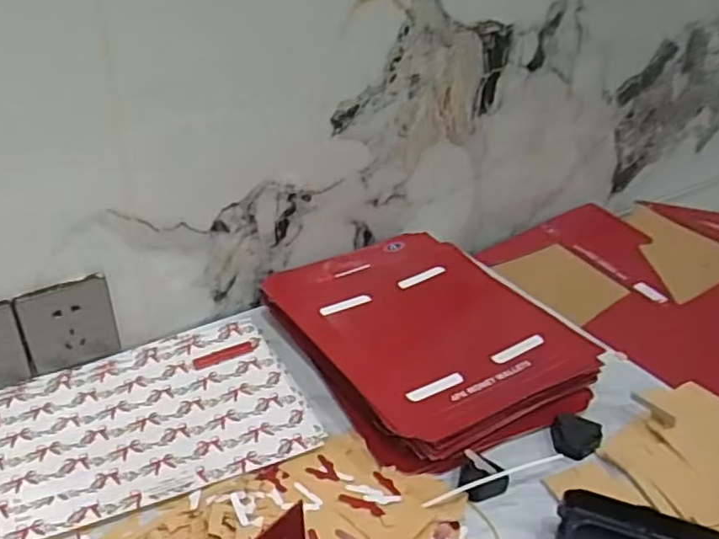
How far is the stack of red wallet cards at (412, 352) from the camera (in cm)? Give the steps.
Endpoints: (368, 446), (601, 345)
Actual size ≈ 24.9 cm
Apparent size = √((601 − 368)² + (446 − 345)²) = 254 px
Focal length ≈ 660 px
Distance from the camera = focal length × actual size ÷ apparent size = 660 × 24.9 ÷ 254 = 64.7 cm
